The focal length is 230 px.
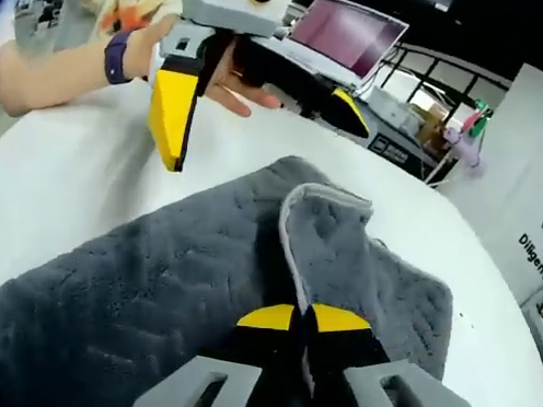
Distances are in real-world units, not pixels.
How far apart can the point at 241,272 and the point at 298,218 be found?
0.05m

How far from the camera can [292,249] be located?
14.2cm

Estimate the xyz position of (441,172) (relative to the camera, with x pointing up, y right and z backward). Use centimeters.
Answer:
(35.2, 189.8, -207.6)

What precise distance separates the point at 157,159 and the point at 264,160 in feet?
0.44

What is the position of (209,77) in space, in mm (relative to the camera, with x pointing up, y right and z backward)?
(104, -54, -167)

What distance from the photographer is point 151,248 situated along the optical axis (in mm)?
109

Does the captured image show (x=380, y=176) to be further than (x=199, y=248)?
Yes

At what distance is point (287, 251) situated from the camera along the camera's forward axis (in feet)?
0.42

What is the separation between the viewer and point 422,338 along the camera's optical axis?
0.14 metres

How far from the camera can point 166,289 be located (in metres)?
0.10

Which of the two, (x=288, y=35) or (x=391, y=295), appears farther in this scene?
(x=288, y=35)

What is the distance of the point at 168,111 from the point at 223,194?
0.257 feet

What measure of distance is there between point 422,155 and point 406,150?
19.9 centimetres

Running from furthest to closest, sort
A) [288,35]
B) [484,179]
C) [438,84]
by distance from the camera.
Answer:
[438,84]
[484,179]
[288,35]

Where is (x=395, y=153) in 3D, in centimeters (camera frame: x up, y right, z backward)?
(50.3, 123.4, -204.4)

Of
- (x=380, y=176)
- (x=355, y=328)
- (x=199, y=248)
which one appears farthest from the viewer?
(x=380, y=176)

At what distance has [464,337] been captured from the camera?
0.18 m

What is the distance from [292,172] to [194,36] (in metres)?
0.15

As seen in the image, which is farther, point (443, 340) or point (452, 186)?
point (452, 186)

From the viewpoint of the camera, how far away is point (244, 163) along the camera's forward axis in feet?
0.87

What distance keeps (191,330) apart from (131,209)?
106 millimetres

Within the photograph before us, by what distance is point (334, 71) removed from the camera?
51.2 cm

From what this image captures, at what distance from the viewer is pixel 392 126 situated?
1.90 m
